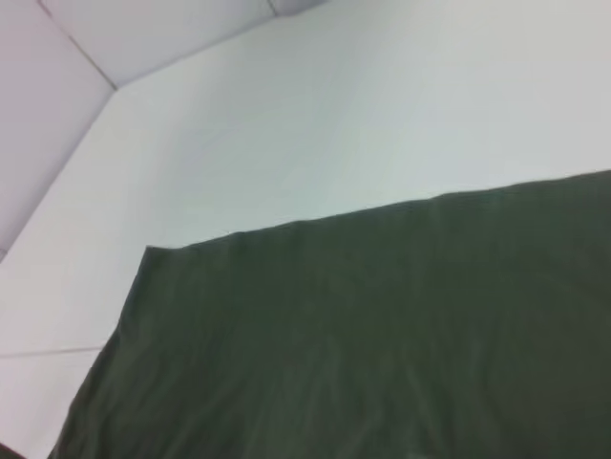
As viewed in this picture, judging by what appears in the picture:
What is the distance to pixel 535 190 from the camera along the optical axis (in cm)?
43.7

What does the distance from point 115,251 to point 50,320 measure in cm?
11.2

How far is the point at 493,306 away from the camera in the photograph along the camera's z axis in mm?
386

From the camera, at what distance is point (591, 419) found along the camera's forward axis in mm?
307

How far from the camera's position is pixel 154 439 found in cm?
46.3

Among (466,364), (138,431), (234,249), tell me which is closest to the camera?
(466,364)

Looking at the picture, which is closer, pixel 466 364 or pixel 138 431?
pixel 466 364

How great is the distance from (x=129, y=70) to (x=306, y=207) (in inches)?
28.29

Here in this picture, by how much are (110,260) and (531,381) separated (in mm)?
546

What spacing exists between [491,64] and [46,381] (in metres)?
0.563

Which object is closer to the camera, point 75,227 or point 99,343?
point 99,343

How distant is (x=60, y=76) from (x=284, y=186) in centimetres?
66.8

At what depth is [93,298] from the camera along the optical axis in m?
0.684

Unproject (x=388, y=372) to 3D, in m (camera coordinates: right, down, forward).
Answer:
(0.052, 0.095, 0.391)

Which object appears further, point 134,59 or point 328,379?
point 134,59

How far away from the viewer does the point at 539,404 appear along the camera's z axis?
0.326 meters

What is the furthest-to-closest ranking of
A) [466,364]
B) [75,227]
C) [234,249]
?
[75,227] → [234,249] → [466,364]

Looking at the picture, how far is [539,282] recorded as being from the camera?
382 millimetres

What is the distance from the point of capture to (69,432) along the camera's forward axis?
0.515 metres

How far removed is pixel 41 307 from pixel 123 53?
0.565m

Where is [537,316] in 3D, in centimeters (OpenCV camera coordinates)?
(14.2, 5.3, 36.6)

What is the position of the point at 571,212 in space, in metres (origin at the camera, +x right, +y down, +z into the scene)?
(0.182, -0.013, 0.407)

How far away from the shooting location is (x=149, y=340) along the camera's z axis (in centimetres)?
54.9
